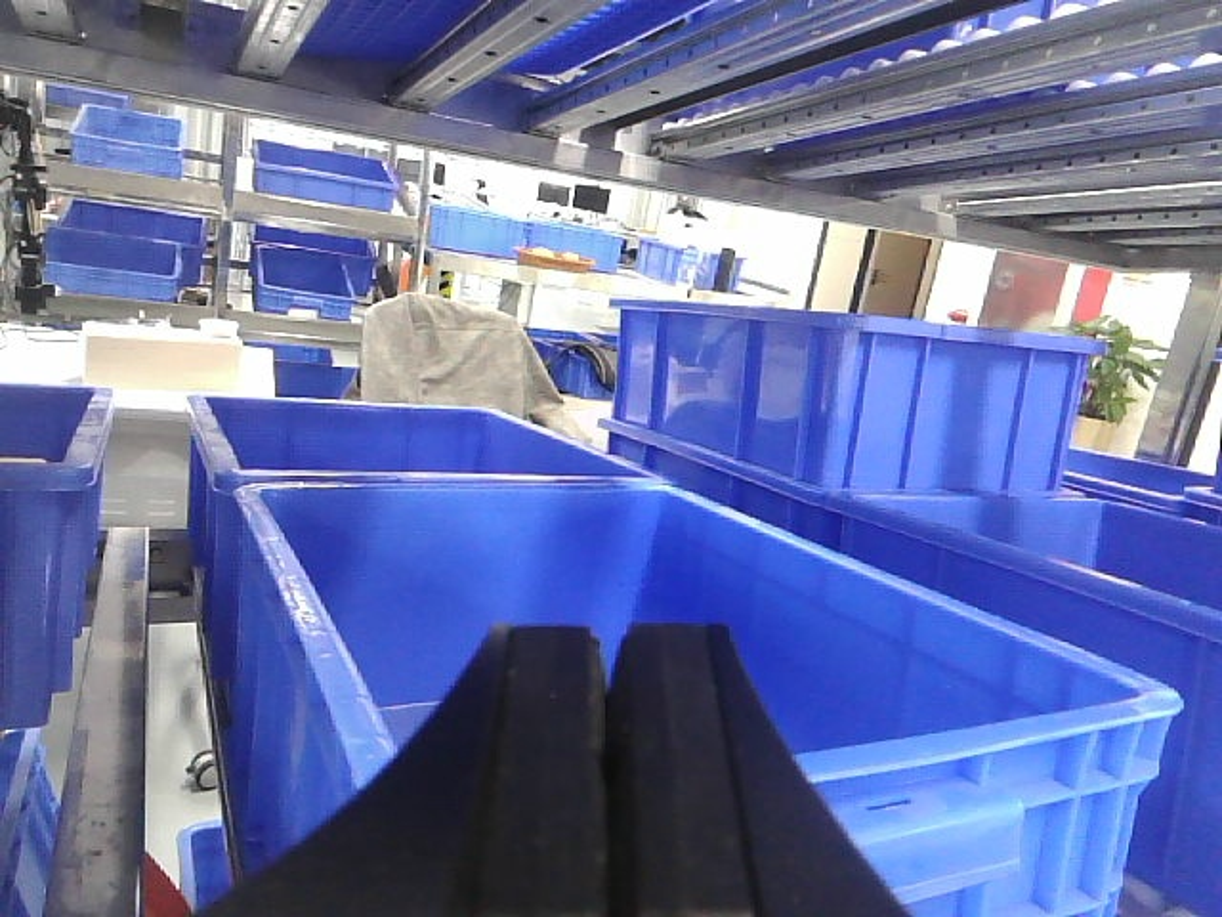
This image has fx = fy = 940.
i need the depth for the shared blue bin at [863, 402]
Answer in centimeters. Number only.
84.3
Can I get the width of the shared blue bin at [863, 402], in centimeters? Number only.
15.7
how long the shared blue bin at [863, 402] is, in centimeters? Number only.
48.1
